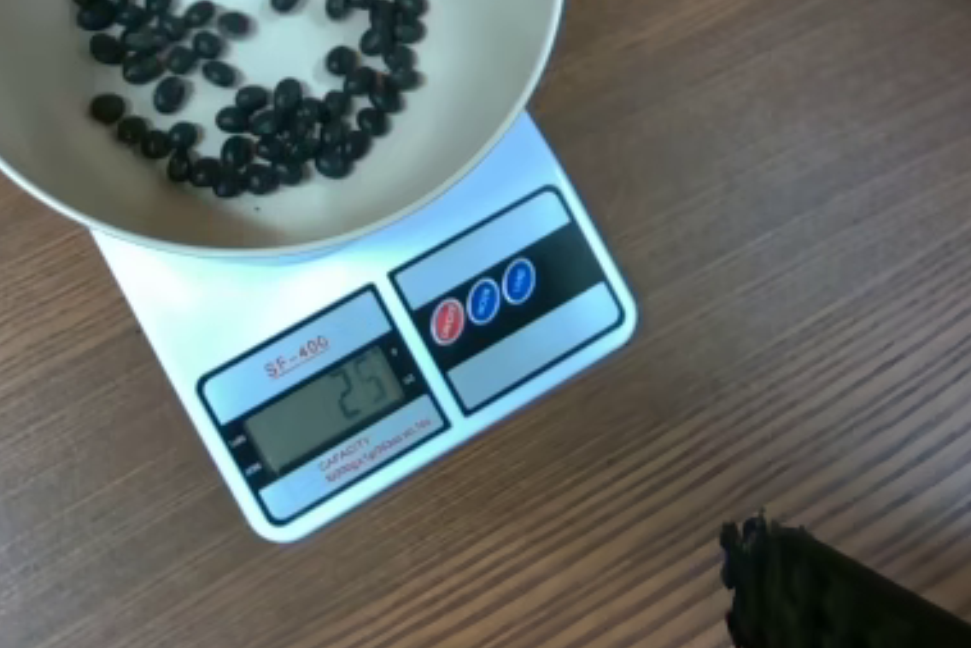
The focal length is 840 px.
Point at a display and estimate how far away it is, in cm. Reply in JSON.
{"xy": [352, 393], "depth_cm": 27.8}
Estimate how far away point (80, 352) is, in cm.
29.2
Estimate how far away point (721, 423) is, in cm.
30.6
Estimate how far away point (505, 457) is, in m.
0.298
